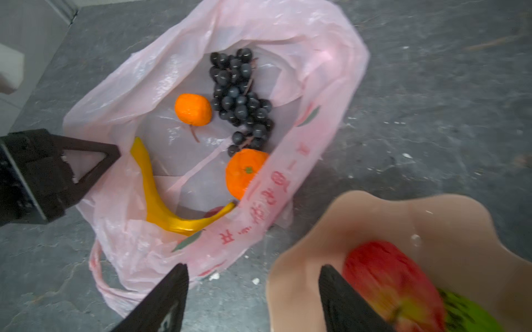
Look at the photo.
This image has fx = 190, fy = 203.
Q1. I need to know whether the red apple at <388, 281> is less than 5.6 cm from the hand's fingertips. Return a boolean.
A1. False

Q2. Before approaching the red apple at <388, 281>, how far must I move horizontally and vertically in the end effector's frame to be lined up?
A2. Right by 10.4 cm, then down by 5.0 cm

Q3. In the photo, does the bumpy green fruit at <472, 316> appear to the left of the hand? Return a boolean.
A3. False

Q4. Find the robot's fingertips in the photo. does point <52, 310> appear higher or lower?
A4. Lower

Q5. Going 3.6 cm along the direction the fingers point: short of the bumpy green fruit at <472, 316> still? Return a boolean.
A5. False

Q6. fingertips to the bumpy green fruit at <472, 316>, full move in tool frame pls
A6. Right by 16.9 cm, then down by 7.3 cm, then forward by 1.6 cm

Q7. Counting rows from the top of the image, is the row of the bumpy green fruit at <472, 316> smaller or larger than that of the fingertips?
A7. Larger

